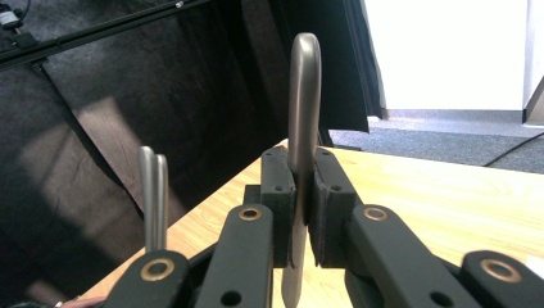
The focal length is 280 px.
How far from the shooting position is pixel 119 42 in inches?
41.69

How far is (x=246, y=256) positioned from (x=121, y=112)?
1.220m

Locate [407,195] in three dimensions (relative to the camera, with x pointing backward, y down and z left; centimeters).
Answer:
(-39.3, 5.9, -19.3)

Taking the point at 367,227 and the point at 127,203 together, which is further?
the point at 127,203

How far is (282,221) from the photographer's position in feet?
0.264

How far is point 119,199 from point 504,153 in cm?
170.8

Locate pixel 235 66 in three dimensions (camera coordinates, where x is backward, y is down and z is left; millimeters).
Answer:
(-1399, -444, 177)

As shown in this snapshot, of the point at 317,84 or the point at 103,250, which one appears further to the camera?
the point at 103,250

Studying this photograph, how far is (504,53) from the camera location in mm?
1323

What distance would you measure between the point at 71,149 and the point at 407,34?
5.834ft

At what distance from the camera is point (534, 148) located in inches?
47.74

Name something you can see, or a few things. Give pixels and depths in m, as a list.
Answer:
- knife (300, 127): 0.085 m

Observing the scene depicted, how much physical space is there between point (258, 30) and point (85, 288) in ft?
4.622

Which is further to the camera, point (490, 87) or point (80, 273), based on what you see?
point (490, 87)

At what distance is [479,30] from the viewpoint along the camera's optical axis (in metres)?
1.352

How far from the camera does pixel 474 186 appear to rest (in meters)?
0.364

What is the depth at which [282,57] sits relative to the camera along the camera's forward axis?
1.522 meters

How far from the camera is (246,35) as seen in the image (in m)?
1.426
